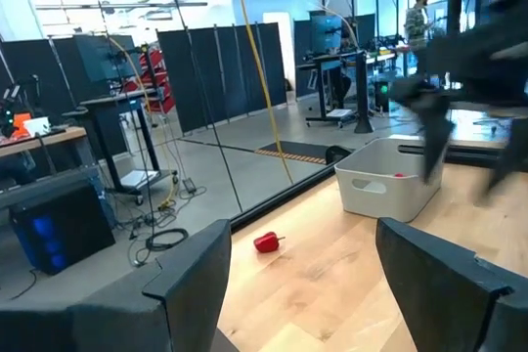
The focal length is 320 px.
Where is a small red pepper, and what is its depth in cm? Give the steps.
Position in the image: (266, 243)
Edges: (257, 248), (280, 237)
Size in pixels = sqrt((280 - 257)**2 + (248 - 237)**2) = 25 px
Real size ~ 3.9 cm
Distance from the camera = focal length * real size / size in pixels = 320 * 3.9 / 25 = 49.9 cm
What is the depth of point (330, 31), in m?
4.445
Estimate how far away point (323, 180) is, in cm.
71.1
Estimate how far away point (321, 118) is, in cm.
489.4
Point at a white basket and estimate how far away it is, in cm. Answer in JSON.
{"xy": [381, 195], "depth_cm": 49.9}
